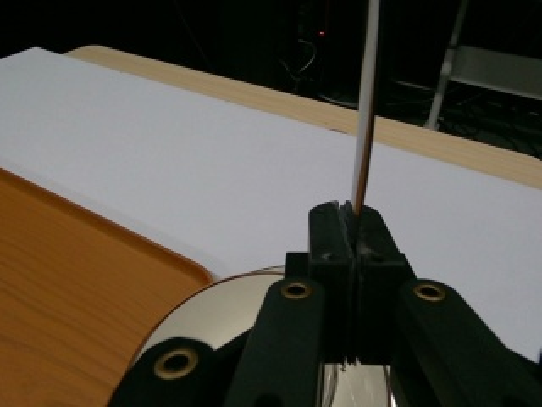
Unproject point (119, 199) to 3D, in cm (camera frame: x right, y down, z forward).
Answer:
(-14.2, -0.4, 36.1)

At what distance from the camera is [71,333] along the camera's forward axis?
25.8 centimetres

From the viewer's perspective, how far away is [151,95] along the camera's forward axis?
1.679 ft

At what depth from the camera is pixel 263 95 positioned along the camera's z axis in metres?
0.538

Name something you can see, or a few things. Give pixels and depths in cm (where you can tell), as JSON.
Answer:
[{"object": "plate", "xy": [217, 319], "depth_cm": 19.6}, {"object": "spoon handle", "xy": [366, 128]}]

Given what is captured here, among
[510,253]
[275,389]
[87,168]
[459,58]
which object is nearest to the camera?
[275,389]

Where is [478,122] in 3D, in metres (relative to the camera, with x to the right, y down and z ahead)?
(1.007, -0.391, 1.698)

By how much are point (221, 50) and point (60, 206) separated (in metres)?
1.221

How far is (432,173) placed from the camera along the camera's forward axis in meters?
0.367

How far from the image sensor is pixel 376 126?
0.464 m

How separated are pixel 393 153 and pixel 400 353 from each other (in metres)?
0.354

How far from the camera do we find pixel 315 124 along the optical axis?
0.473m

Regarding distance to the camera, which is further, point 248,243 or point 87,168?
point 87,168

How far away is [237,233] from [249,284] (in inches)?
4.82

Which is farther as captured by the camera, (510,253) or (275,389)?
(510,253)

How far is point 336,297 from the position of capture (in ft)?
0.255

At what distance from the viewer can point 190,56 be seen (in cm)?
148.7

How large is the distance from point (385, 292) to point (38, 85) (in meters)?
0.622
